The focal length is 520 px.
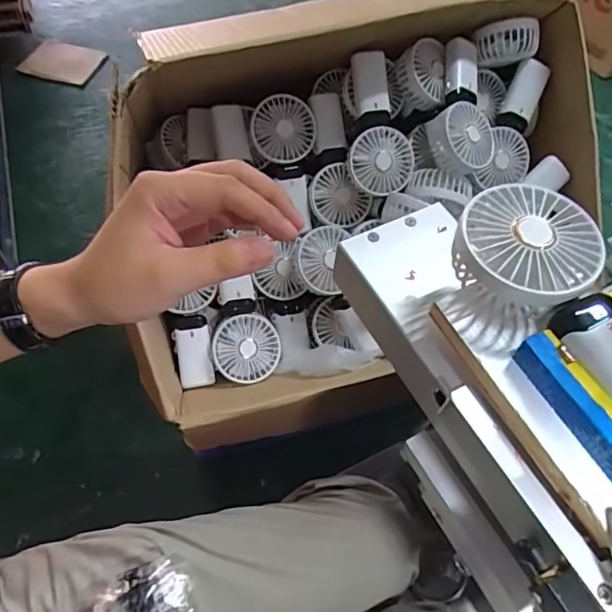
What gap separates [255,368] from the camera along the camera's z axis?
0.70m

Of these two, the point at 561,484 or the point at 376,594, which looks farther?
the point at 376,594

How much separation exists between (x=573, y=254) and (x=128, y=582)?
1.338 ft

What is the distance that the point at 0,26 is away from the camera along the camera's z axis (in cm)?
156.5

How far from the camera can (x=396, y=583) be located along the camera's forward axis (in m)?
0.48

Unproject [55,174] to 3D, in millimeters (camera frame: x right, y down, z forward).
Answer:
(-744, -392, 1546)

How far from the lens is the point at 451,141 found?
2.157 feet

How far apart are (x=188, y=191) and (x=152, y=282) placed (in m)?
0.06

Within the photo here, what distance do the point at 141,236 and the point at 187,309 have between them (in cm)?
39.6

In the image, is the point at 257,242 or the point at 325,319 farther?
the point at 325,319

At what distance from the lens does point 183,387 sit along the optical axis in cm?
69.8

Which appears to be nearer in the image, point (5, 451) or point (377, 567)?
point (377, 567)

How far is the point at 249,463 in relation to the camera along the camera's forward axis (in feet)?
3.68

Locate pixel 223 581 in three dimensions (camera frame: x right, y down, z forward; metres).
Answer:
(-0.071, 0.235, 0.448)

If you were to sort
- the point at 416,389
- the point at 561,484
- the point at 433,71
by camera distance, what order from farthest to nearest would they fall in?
the point at 433,71 > the point at 416,389 > the point at 561,484

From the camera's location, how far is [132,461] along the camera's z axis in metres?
1.13

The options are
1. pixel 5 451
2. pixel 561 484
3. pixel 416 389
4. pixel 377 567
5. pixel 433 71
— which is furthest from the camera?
pixel 5 451

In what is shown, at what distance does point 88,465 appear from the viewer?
112.5 centimetres

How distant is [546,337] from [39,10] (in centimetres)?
211.8

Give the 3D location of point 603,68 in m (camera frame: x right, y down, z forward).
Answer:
(1.106, -0.885, 1.927)

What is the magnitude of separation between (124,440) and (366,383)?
71.7cm

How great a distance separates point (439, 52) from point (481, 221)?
466 mm

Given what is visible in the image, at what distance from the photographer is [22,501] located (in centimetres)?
109.2
